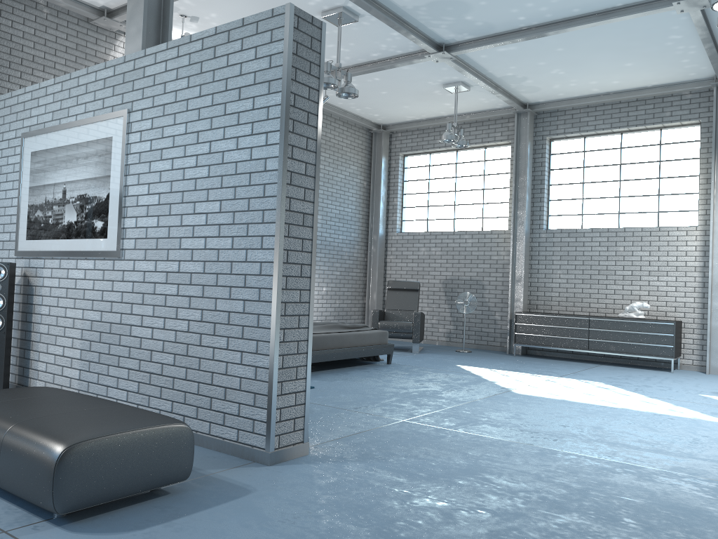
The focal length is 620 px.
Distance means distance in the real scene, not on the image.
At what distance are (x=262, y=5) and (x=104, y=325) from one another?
419 cm

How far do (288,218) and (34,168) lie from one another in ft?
8.98

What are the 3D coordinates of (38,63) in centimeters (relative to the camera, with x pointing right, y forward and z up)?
(-347, 675, 223)

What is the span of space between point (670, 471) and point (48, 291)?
444cm

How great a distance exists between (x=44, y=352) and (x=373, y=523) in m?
3.32

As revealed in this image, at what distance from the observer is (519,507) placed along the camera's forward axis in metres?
2.84

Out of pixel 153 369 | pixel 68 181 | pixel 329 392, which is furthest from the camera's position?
pixel 329 392

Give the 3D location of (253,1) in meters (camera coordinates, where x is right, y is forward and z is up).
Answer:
(-1.14, 6.71, 2.90)

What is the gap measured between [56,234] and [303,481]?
290cm

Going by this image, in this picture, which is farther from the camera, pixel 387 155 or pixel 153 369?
pixel 387 155

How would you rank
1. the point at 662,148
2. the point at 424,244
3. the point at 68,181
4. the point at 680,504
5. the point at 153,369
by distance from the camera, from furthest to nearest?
the point at 424,244 > the point at 662,148 > the point at 68,181 > the point at 153,369 > the point at 680,504

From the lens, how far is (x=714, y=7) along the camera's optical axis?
15.1 feet

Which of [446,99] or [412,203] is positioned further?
[412,203]

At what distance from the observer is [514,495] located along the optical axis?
3003 millimetres

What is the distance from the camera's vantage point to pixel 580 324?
29.6 feet

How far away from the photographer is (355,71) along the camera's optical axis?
27.9ft

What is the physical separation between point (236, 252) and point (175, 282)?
568 millimetres

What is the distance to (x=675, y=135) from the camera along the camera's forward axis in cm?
907

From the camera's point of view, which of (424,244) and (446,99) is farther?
(424,244)

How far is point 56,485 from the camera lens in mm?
2354

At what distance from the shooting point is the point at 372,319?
9537 millimetres

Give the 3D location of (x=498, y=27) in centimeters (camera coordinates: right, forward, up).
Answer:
(160, 711, 277)

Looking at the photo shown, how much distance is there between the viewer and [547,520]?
8.81 ft
